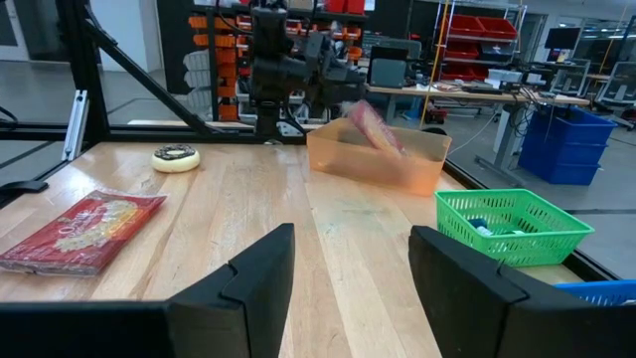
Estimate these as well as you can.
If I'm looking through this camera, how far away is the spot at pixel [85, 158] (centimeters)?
around 61.5cm
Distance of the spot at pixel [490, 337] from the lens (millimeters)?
around 63mm
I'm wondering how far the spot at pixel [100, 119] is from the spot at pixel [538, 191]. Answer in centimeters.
around 306.7cm
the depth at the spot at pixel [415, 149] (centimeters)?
around 70.0cm
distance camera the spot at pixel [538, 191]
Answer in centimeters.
around 268.7cm
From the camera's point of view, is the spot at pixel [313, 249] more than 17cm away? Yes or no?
yes
